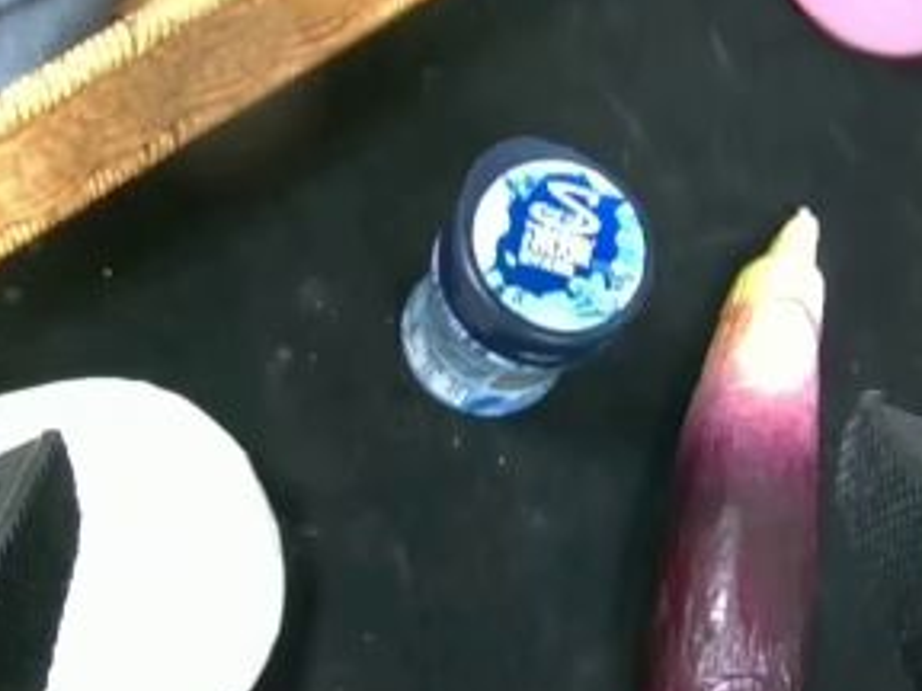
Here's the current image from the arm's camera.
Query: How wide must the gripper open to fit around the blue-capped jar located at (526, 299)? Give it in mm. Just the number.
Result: 45
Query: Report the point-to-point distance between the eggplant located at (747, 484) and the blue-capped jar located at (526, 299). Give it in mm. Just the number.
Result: 87
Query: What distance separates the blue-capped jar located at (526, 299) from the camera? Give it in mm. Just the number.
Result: 227
